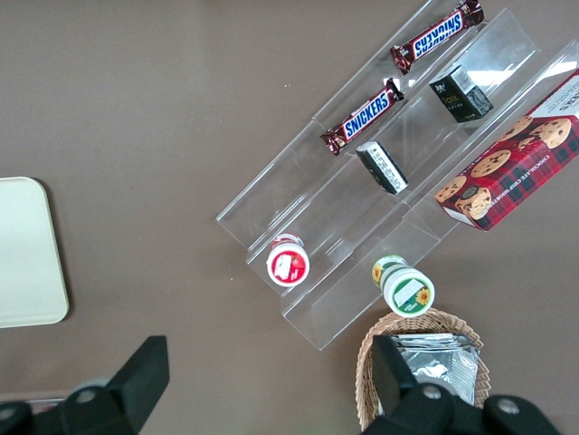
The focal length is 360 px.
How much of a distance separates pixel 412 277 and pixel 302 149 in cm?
29.2

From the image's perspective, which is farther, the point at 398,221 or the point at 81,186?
the point at 81,186

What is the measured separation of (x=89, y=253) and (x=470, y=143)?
61.8 centimetres

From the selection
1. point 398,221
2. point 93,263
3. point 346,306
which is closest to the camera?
point 398,221

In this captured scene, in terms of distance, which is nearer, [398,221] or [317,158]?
[398,221]

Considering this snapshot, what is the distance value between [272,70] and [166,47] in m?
0.17

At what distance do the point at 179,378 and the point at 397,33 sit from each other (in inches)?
27.07

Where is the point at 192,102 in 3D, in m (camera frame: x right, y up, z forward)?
(-0.164, 0.178, 0.573)

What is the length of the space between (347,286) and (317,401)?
0.841ft

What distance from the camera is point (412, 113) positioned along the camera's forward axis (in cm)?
57.6

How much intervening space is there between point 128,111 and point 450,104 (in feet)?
1.58

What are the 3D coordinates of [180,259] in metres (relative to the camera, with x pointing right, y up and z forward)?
(-0.196, -0.077, 0.614)

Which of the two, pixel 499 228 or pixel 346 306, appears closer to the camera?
pixel 346 306

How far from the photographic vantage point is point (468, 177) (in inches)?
15.67

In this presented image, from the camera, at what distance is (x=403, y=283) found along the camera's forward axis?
0.38m

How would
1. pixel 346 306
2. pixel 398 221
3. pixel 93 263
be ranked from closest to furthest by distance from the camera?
pixel 398 221 < pixel 346 306 < pixel 93 263

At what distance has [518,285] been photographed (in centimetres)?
63.8

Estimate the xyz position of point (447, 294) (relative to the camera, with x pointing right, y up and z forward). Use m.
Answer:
(0.268, -0.139, 0.634)

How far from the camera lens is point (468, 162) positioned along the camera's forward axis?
0.53 m

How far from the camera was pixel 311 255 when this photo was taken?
2.009ft

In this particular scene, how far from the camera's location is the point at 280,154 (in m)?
0.59

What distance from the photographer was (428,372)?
0.58 metres

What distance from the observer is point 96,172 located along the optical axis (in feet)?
1.93
